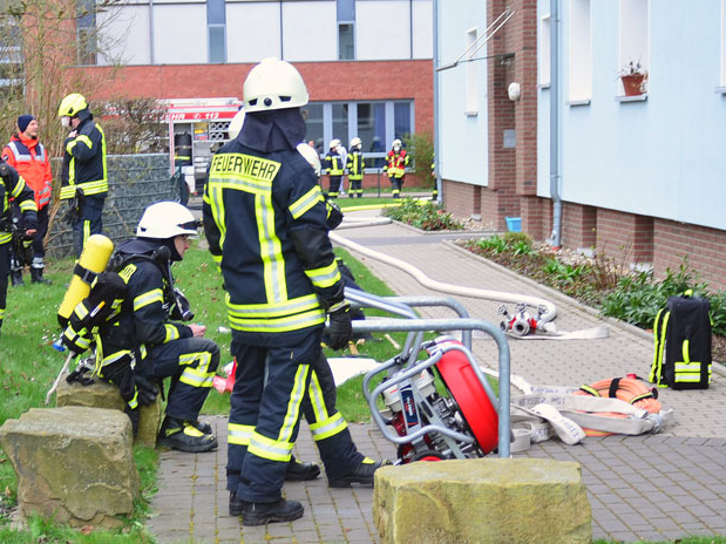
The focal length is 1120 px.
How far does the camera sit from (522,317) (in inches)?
413

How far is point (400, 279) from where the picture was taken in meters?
14.3

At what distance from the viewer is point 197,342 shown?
662 cm

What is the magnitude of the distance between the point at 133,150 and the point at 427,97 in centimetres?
2268

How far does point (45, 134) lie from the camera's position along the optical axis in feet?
51.6

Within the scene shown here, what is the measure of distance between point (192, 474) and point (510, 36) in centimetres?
1428

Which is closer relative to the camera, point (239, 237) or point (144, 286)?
point (239, 237)

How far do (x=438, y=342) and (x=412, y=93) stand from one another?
37.9 m

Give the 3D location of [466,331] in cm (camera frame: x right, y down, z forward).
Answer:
(55, 31, 594)

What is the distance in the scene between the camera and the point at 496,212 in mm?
20461

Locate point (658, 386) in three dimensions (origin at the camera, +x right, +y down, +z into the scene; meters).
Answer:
(2.18, 0.84, 8.31)

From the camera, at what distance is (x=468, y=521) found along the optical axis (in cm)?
449

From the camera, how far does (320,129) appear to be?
4328 cm

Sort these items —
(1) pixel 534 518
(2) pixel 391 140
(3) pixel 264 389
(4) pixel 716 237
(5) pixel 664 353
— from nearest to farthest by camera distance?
1. (1) pixel 534 518
2. (3) pixel 264 389
3. (5) pixel 664 353
4. (4) pixel 716 237
5. (2) pixel 391 140

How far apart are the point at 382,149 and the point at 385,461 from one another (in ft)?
125

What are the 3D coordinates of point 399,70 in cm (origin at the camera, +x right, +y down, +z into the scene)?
(139, -773, 4295)

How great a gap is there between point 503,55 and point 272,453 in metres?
14.6

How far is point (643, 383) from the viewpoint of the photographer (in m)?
7.43

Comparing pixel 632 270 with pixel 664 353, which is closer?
pixel 664 353

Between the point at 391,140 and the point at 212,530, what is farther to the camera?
the point at 391,140

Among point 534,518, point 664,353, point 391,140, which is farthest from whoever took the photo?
point 391,140

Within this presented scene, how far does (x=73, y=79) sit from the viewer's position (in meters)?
16.0

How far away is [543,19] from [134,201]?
7.18 meters
